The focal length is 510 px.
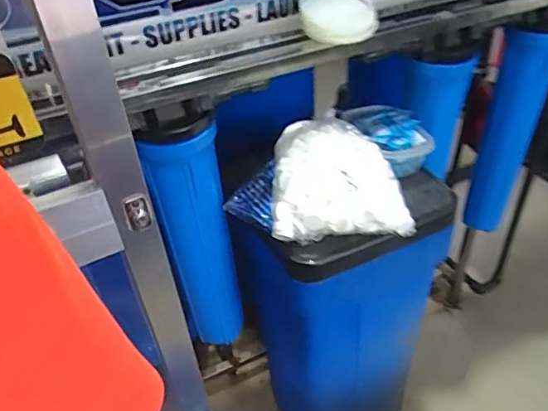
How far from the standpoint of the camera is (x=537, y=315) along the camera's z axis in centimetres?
153.6

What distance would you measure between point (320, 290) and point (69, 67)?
50.9 centimetres

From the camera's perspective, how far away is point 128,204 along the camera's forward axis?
60.2cm

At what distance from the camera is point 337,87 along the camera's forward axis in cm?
148.2

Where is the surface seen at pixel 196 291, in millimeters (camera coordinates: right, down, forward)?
(-142, 160, 947)

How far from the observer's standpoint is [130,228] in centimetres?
62.3

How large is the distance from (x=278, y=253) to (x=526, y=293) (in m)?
1.143

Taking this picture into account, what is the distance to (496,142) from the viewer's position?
1.273 m

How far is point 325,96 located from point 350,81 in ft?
0.442

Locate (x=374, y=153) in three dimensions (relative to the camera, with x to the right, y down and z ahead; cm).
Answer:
(15.7, -8.0, 79.6)

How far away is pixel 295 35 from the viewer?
31.46 inches

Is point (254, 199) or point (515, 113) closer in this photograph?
point (254, 199)

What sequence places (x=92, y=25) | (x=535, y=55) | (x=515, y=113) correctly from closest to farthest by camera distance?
(x=92, y=25)
(x=535, y=55)
(x=515, y=113)

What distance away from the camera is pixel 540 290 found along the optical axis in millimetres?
1583

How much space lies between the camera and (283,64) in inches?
30.25

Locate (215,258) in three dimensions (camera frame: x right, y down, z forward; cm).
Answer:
(-10.3, 9.5, 91.4)

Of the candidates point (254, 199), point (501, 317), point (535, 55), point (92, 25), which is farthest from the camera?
point (501, 317)

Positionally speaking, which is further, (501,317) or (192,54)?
(501,317)

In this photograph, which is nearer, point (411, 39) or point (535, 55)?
point (411, 39)

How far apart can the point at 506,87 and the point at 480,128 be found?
0.552 ft

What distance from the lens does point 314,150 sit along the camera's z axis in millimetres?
792

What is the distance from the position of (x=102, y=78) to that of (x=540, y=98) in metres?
0.962

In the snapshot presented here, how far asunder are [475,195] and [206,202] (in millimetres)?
802
